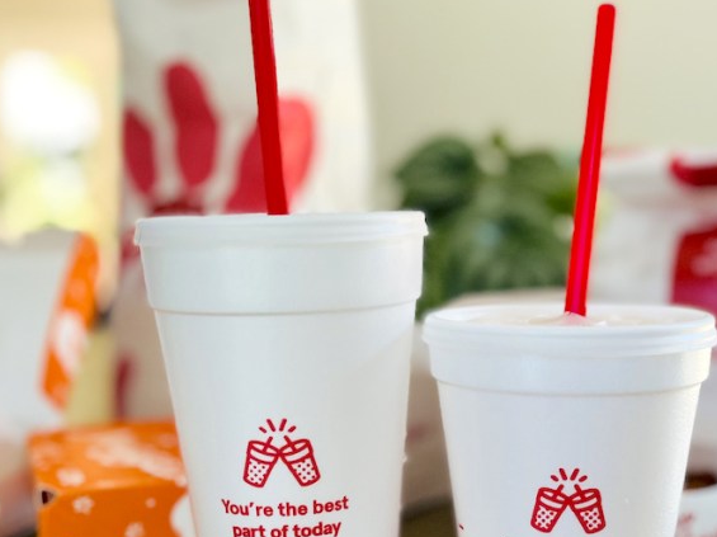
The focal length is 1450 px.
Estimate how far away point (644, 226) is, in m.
0.77
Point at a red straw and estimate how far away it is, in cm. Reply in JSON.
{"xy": [589, 164], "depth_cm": 50.8}
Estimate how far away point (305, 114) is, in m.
0.80
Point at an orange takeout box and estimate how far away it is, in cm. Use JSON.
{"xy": [113, 522], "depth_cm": 58.3}
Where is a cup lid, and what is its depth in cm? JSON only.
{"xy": [575, 329], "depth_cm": 47.0}
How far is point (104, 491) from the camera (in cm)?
57.9
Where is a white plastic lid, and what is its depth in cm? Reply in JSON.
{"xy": [569, 348], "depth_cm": 47.0}
